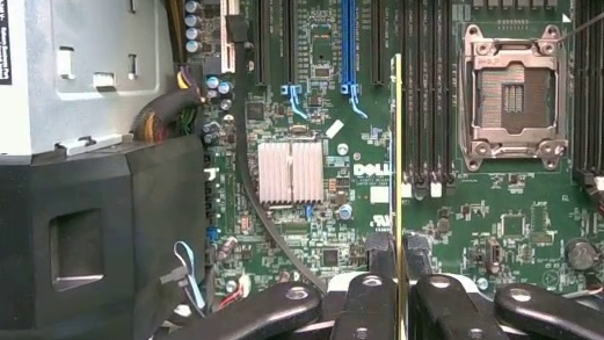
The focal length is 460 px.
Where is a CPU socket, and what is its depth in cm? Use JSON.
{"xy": [512, 79], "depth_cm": 32.3}
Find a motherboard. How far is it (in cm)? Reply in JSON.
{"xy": [420, 80], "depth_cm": 32.3}
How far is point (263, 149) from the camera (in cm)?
32.0
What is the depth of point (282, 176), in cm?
31.9
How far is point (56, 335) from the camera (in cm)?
18.8
